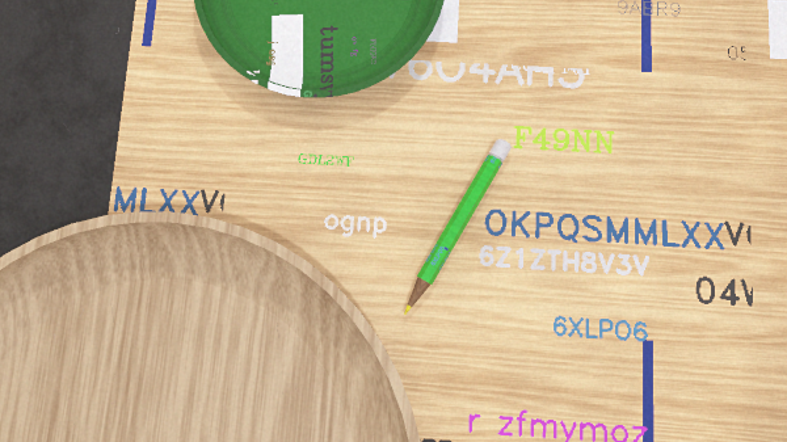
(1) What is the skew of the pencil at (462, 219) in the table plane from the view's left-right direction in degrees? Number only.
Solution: 59
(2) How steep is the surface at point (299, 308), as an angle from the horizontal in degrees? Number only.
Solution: 23
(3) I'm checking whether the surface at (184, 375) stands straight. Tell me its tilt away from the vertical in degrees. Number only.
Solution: 90
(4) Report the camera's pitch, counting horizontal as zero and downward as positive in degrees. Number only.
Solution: 84
